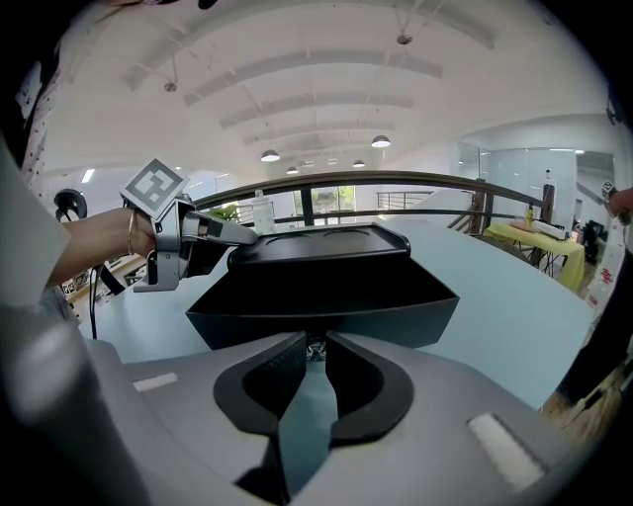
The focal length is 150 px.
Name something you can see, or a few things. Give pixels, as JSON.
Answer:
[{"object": "drawer", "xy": [325, 310]}]

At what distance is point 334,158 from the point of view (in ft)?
20.02

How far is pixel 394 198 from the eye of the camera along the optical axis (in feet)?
18.18

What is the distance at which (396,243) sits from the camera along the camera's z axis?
19.7 centimetres

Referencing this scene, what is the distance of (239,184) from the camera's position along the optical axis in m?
5.56

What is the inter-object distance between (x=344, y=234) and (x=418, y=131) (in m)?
5.46

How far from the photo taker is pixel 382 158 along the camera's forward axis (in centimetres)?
600.4

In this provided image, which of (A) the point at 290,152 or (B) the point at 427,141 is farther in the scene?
(A) the point at 290,152

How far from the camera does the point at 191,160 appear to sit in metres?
3.08

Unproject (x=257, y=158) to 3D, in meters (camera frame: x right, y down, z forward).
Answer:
(-2.543, -4.219, 5.579)

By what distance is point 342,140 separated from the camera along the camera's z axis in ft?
17.04

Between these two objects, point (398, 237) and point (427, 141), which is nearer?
point (398, 237)

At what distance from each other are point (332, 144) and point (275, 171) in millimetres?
2911

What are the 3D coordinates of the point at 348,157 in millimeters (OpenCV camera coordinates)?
(1484, -4510, 6069)

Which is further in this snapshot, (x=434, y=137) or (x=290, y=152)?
(x=290, y=152)

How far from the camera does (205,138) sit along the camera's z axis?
300.6cm

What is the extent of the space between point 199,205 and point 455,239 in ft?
4.71

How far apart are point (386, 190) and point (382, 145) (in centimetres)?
329.2
